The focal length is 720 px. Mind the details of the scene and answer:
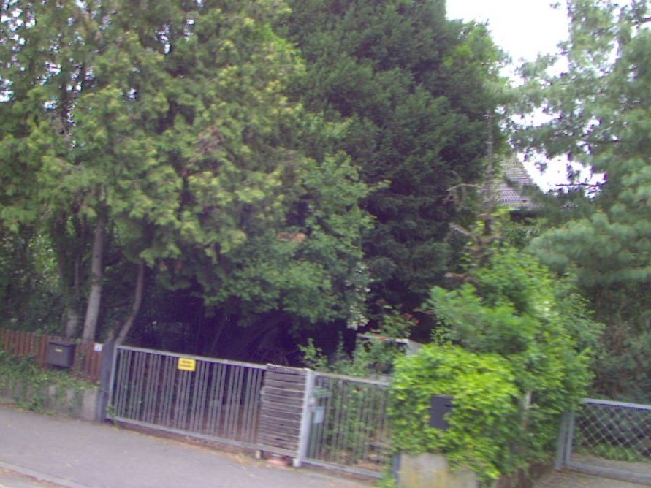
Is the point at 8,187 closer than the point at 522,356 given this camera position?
Yes

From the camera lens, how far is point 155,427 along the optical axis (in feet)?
30.8

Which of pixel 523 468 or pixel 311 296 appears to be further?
pixel 311 296

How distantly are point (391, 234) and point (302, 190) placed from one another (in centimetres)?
562

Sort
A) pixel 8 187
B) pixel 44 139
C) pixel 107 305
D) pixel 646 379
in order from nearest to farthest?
pixel 44 139 < pixel 8 187 < pixel 107 305 < pixel 646 379

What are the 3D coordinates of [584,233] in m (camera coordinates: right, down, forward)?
(4.68, -0.13, 14.36)

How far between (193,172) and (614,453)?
33.0ft

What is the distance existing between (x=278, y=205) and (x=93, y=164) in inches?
93.5

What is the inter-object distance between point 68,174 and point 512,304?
19.0ft

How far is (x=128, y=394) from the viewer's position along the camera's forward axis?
10.7m

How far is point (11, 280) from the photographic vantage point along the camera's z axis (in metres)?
10.7

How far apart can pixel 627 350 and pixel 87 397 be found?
10.7 m

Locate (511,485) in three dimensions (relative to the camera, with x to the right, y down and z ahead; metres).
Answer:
(2.11, 2.68, 8.46)

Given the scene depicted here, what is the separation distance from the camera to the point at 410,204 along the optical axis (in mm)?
15354

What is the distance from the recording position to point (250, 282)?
32.1 feet

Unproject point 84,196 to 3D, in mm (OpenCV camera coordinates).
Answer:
(-2937, -576, 8594)

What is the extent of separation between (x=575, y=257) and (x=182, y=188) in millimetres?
9900

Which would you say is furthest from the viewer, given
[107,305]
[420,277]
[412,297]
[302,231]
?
[412,297]

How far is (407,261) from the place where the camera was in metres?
16.1

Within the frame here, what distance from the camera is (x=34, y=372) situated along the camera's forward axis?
10.1m

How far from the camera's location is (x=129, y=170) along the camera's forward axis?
28.5 ft

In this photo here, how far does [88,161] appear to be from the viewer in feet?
32.5

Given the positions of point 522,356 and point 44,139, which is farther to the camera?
point 522,356
